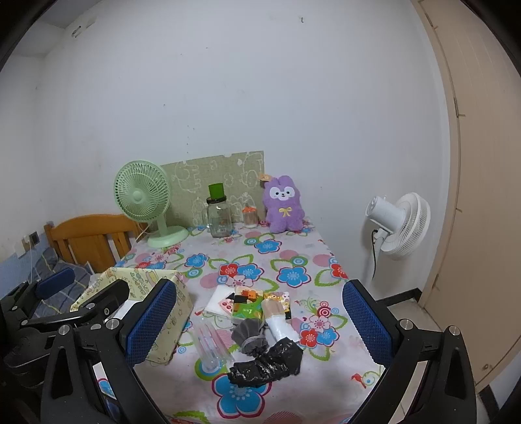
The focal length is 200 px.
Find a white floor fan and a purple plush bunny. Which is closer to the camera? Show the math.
White floor fan: at (404, 222), depth ≈ 61.6 cm
Purple plush bunny: at (281, 199), depth ≈ 69.3 cm
Depths: 61.6 < 69.3
Closer to the camera: white floor fan
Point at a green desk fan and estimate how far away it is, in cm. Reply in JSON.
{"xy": [142, 187], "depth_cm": 54.7}
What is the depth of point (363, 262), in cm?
92.6
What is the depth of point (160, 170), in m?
0.559
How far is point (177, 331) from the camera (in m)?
0.299
